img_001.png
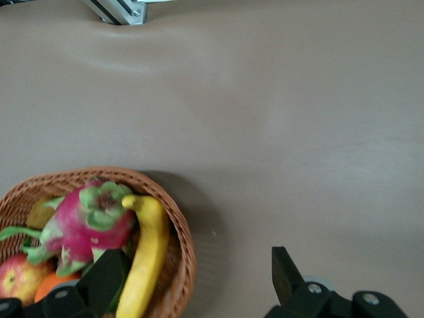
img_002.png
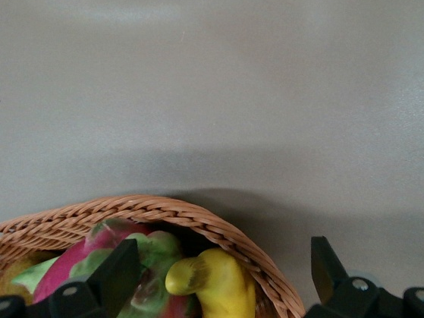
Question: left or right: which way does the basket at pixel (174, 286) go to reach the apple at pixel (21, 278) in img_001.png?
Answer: left

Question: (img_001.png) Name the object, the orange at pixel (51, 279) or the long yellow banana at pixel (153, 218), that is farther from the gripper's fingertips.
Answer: orange

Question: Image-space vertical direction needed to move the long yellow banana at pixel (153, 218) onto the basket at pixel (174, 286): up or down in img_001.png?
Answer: down

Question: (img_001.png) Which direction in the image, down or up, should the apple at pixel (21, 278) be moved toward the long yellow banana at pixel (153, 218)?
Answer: up

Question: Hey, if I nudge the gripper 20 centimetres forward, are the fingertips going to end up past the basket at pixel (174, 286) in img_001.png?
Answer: Yes

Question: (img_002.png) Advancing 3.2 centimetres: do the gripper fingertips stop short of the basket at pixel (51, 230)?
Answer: Yes

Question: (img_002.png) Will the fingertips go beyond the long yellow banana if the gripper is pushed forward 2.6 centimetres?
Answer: Yes

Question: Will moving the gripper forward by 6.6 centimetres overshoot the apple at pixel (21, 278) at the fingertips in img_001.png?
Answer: No

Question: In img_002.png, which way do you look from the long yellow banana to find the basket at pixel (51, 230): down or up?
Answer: up

